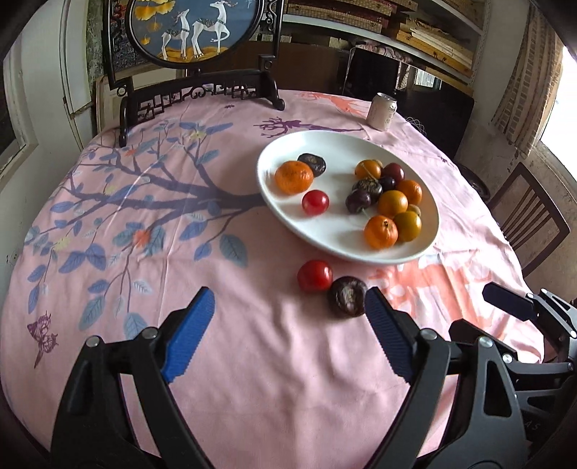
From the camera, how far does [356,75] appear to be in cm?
95.9

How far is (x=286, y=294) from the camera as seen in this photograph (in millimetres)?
197

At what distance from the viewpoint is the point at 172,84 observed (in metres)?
0.36

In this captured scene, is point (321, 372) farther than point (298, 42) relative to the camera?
No

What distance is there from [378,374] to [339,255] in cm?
11.7

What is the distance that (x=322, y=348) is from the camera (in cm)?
16.7

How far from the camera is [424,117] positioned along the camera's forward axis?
137.8 centimetres

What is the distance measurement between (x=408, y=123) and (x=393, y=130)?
0.401 feet

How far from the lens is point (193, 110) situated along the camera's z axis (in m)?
0.44

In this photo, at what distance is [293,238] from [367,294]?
132mm

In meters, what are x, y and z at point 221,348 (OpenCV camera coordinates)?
(-0.054, 0.098, 0.157)

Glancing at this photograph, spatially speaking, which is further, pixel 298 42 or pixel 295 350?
pixel 298 42

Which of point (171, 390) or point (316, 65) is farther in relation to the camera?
point (316, 65)

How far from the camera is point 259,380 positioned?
0.14m

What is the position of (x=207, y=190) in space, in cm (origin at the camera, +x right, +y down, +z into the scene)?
(-10.4, -5.0, 26.9)

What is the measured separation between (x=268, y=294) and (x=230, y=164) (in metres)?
0.20

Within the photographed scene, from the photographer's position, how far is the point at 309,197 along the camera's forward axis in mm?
237

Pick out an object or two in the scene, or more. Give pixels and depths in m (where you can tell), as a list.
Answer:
- dark passion fruit [347,297]: 0.184 m
- pale drink can [381,111]: 0.446 m
- wooden chair [530,213]
- white plate [285,217]: 0.207 m
- red tomato [315,202]: 0.236 m
